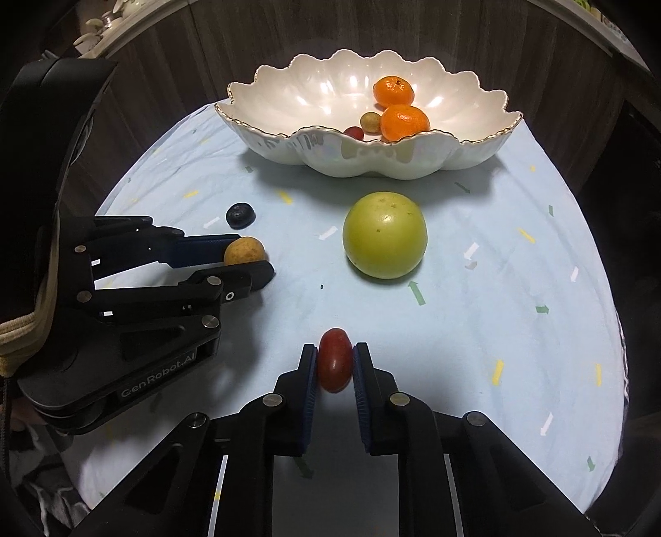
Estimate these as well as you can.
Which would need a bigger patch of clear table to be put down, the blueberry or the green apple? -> the green apple
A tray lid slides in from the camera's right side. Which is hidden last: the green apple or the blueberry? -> the blueberry
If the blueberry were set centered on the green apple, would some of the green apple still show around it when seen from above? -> yes
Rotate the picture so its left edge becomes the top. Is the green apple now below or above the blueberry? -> below
